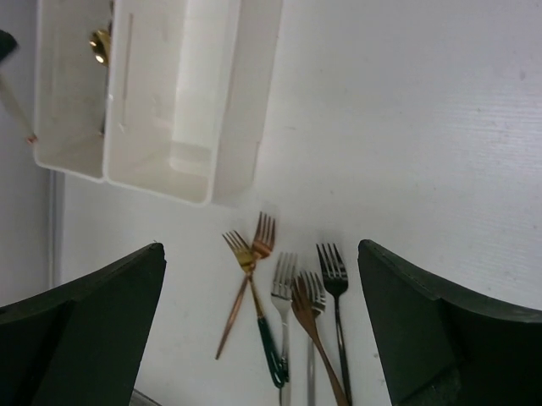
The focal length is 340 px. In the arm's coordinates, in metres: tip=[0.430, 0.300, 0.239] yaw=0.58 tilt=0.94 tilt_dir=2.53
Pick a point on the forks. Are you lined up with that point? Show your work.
Forks: pixel (284, 299)
Spot straight below the gripper: (361, 218)
Gap right in the picture: about -0.082 m
Gap up in the picture: about -0.090 m
Picture right, in the arm's axes = (cos(yaw), sin(yaw)) = (cos(0.58), sin(0.58)) = (0.836, 0.548)
Picture up, in the arm's axes = (-sin(yaw), cos(yaw)) = (-0.548, 0.836)
Move = gap right * picture right + gap up * picture up = -0.082 * (0.836, 0.548) + (-0.090) * (-0.548, 0.836) = (-0.019, -0.120) m
Target = tip + move = (0.430, 0.300) + (-0.019, -0.120) = (0.411, 0.180) m
Length of the move = sqrt((-0.019)^2 + (-0.120)^2) = 0.121 m
Lined up (within 0.02 m)? 0.121 >= 0.02, so no
